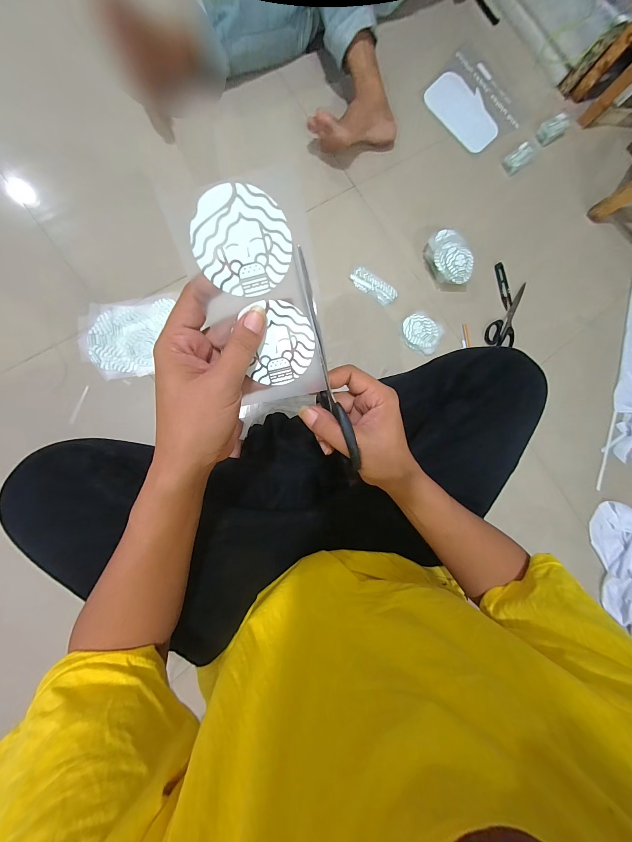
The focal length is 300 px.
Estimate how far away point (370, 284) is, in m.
0.658
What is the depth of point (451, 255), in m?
0.661
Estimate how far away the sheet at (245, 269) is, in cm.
22.9
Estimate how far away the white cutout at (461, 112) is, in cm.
76.5
